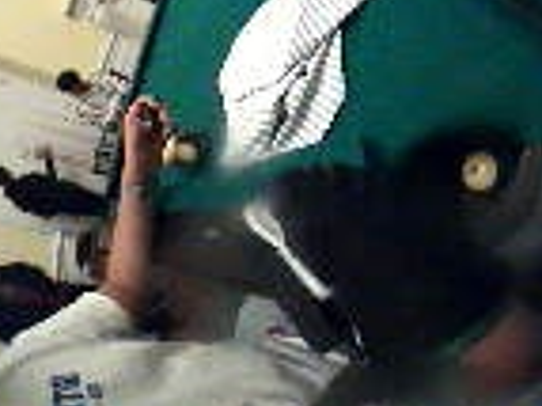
[request] Verify: the spot at pixel (426, 111) has smaller depth from the camera than the spot at pixel (331, 104).
a) Yes
b) No
[reply] a) Yes
[request] So how far away from us is the spot at pixel (369, 73) in this picture?
a) 28.2 centimetres
b) 44.6 centimetres
[reply] a) 28.2 centimetres
[request] Straight-line distance, the spot at pixel (134, 195) to the spot at pixel (331, 104)?
a) 28.5 centimetres
b) 40.8 centimetres
[reply] b) 40.8 centimetres
[request] What's the extra depth of the spot at pixel (134, 195) beyond the spot at pixel (354, 123)?
a) 24.3 centimetres
b) 14.6 centimetres
[reply] a) 24.3 centimetres
[request] the depth at the spot at pixel (392, 85)?
a) 26.1 centimetres
b) 12.3 centimetres
[reply] a) 26.1 centimetres
[request] If I'm looking through this camera, how far away is the spot at pixel (399, 115)?
a) 25.4 centimetres
b) 7.7 centimetres
c) 13.9 centimetres
[reply] a) 25.4 centimetres
[request] what's the real distance the spot at pixel (426, 111) to the spot at pixel (354, 123)
a) 12.1 centimetres
b) 8.1 centimetres
[reply] b) 8.1 centimetres
